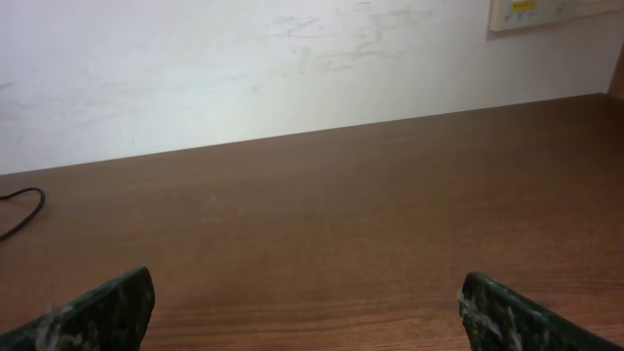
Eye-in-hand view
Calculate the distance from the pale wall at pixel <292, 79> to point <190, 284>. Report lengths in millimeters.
Approximately 391 millimeters.
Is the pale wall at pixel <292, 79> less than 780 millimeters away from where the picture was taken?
yes
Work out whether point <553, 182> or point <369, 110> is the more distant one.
Point <369, 110>, I'd say.
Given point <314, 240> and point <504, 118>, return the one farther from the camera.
The farther one is point <504, 118>.
